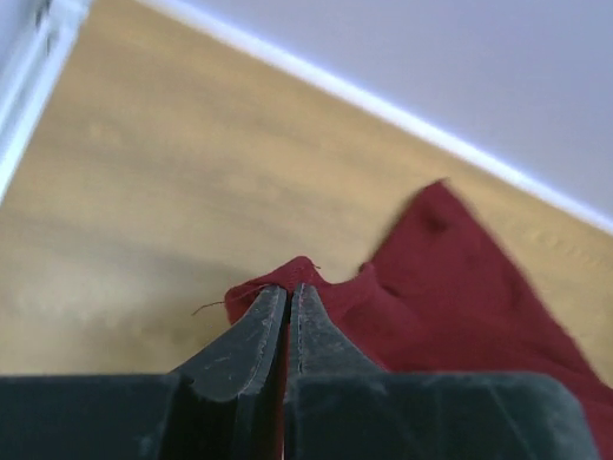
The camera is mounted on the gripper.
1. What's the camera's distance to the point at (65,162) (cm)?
39.4cm from the camera.
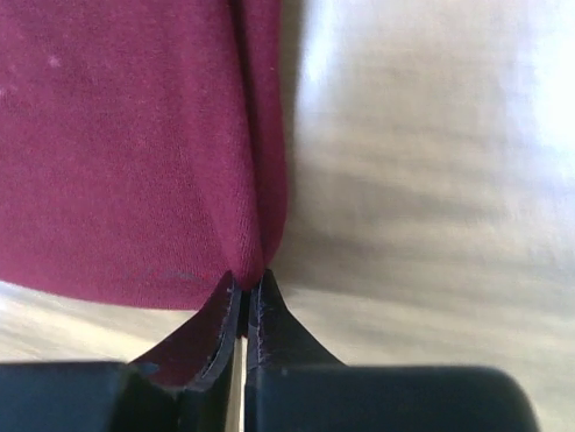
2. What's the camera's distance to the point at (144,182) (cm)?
13.9cm from the camera.
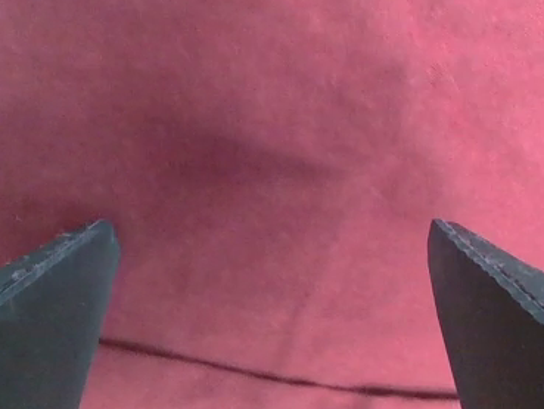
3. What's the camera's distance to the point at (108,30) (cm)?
13.5cm from the camera.
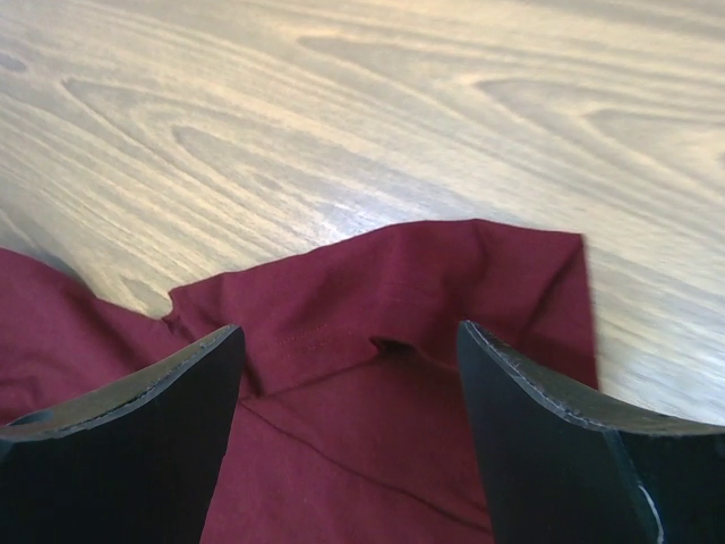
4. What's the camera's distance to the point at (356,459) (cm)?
19.5cm from the camera.
